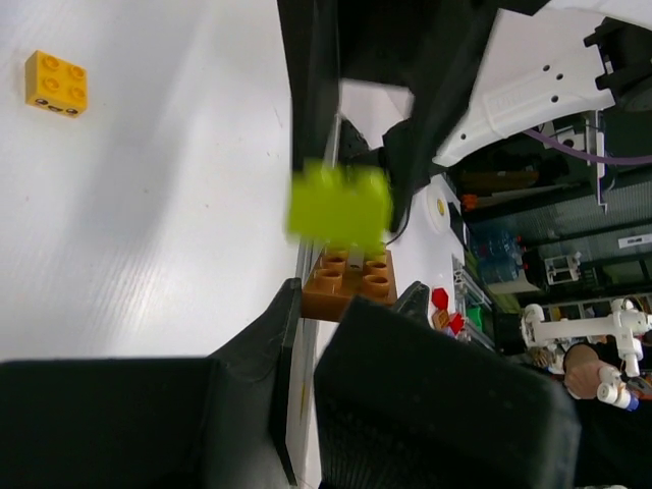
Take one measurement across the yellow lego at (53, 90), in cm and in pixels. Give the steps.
Actual span ≈ 3.6 cm
Edge pixels: (48, 109), (63, 60)
Span in pixels = √((63 − 48)² + (109 − 60)²) = 51 px
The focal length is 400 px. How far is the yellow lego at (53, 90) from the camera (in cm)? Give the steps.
Depth = focal length × actual span ÷ span in pixels = 400 × 3.6 ÷ 51 = 28.2 cm
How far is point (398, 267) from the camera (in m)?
0.710
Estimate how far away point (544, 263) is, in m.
4.398
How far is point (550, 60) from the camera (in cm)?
41.3
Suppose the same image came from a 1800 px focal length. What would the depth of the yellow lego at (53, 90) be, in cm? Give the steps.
Depth = focal length × actual span ÷ span in pixels = 1800 × 3.6 ÷ 51 = 127.1 cm
